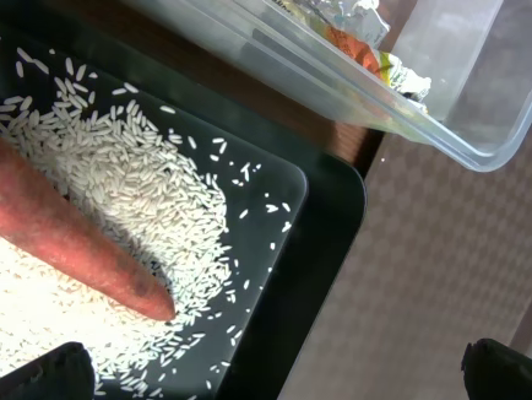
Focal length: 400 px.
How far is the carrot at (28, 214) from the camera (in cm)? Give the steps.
Actual size ~ 2.5 cm
Endpoints: (9, 241), (51, 185)
Size in pixels = sqrt((51 - 9)**2 + (241 - 185)**2) = 70 px
Distance from the camera = focal length * actual size / size in pixels = 400 * 2.5 / 70 = 14.3 cm
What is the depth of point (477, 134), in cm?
16.2
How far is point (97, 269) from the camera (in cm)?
16.5
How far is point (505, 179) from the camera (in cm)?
31.8
